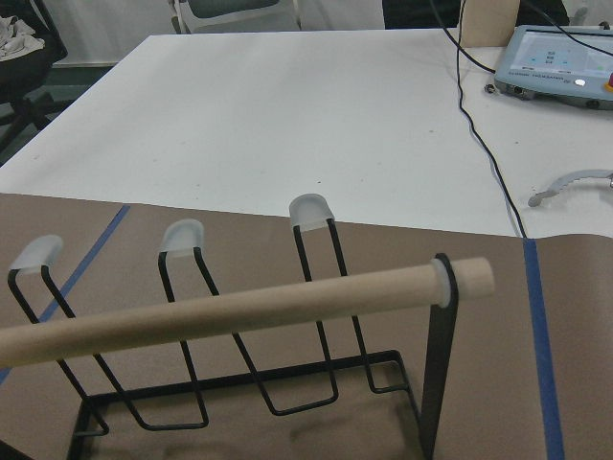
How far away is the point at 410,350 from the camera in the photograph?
12.81 inches

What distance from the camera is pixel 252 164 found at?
687mm

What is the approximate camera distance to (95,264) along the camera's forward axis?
429 mm

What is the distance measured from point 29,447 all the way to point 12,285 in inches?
6.57

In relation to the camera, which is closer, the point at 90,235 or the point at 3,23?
the point at 90,235

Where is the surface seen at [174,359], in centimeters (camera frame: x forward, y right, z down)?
(34.3, -10.2, 9.8)

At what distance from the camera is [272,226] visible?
43.5 cm

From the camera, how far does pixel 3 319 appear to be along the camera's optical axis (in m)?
0.393

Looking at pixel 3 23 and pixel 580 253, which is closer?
pixel 580 253

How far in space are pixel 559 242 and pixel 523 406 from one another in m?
0.153

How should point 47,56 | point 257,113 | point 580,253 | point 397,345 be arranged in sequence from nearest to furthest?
point 397,345
point 580,253
point 257,113
point 47,56

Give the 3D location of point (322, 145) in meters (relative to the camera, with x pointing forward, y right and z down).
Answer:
(0.700, 0.024, -0.137)

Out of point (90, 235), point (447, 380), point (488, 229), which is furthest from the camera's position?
point (488, 229)

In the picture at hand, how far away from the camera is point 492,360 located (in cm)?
31.3

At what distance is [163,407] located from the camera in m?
0.318

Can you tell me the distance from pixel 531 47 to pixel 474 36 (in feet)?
0.385

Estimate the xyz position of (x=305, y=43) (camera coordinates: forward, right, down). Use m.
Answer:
(0.976, -0.004, -0.414)

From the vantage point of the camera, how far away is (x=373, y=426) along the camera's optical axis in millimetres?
290

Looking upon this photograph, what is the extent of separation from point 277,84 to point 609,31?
596 millimetres

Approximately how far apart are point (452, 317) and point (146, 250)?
13.66 inches

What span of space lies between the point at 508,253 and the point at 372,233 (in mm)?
117

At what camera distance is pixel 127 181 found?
69.4 centimetres

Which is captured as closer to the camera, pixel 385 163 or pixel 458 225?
pixel 458 225
